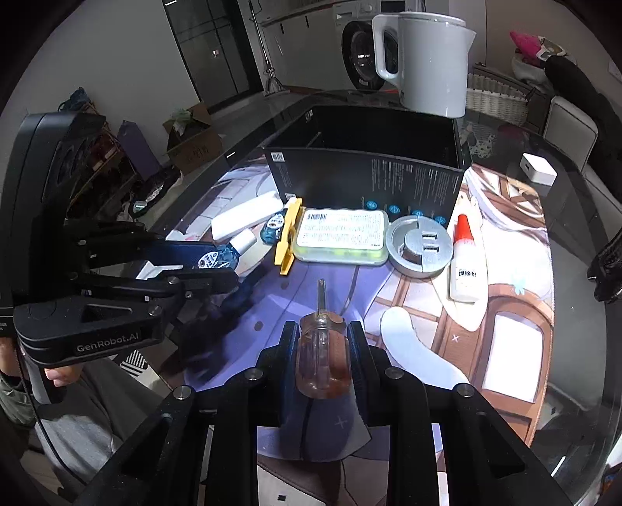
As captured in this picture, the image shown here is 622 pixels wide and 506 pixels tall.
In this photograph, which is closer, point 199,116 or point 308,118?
point 308,118

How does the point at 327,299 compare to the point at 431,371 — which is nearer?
the point at 431,371

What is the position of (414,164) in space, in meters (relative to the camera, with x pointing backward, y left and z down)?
(-0.157, -0.069, -0.079)

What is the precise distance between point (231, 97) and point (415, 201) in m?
2.62

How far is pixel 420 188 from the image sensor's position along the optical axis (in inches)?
6.83

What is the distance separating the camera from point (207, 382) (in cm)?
16.3

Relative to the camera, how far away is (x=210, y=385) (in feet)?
0.53

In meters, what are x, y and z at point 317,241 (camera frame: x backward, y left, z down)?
(-0.199, 0.004, -0.024)

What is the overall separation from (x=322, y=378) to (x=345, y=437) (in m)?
0.07

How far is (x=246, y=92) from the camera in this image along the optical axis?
1.91 m

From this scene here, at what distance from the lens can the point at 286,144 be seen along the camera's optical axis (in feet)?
0.75

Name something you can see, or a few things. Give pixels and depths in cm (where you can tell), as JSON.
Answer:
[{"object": "screwdriver", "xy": [322, 356], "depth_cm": 10.8}, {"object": "glue bottle", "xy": [465, 265], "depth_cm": 16.4}, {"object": "small white charger", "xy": [539, 169]}]

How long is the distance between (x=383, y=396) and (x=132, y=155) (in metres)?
1.71

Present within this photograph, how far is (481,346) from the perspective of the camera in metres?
0.14

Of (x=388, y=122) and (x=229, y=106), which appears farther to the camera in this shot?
(x=229, y=106)

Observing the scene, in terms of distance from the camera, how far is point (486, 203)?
218 mm

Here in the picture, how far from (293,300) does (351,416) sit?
0.10 meters

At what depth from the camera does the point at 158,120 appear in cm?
114.1
